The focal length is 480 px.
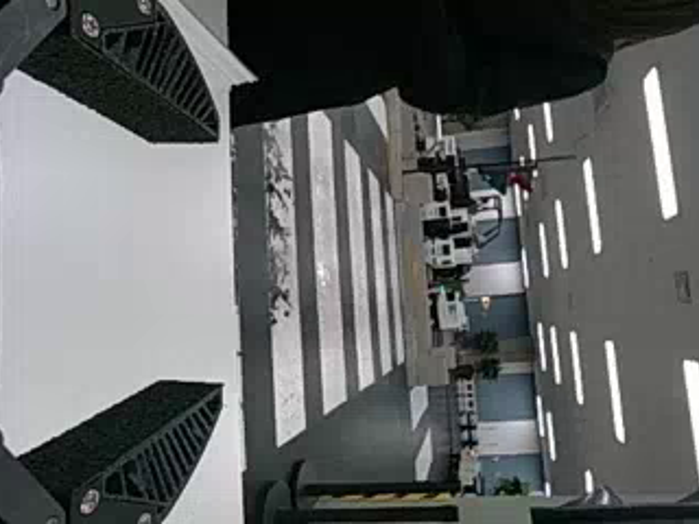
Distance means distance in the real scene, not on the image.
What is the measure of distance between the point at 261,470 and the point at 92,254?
2.081 metres

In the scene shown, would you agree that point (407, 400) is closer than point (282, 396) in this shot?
No

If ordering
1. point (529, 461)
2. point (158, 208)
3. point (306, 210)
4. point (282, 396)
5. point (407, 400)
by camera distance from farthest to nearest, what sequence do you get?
1. point (529, 461)
2. point (407, 400)
3. point (306, 210)
4. point (282, 396)
5. point (158, 208)

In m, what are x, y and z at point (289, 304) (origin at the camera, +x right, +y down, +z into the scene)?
(-0.339, 0.246, 2.791)

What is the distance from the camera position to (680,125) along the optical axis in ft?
11.012

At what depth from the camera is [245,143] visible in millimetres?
2430

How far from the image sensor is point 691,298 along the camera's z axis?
3.428 m

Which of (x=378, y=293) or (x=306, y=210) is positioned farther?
(x=378, y=293)

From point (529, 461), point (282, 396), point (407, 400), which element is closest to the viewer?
point (282, 396)

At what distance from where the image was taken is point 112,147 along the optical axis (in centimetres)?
47.4

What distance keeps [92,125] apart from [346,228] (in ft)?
12.061

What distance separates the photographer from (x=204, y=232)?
0.609m

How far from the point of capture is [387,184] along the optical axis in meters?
6.389

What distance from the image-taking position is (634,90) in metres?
4.235

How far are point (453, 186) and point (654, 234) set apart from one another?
6168mm

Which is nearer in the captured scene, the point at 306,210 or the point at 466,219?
the point at 306,210

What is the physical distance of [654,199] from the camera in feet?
13.092

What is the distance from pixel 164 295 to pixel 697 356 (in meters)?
4.133

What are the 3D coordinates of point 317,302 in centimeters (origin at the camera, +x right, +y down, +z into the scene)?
(-20.4, 27.2, 323.5)

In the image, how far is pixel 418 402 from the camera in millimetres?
7232

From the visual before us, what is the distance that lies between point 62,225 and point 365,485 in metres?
2.500

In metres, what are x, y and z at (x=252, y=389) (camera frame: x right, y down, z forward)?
(-0.446, 0.595, 2.259)

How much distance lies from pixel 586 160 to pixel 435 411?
570.4 cm
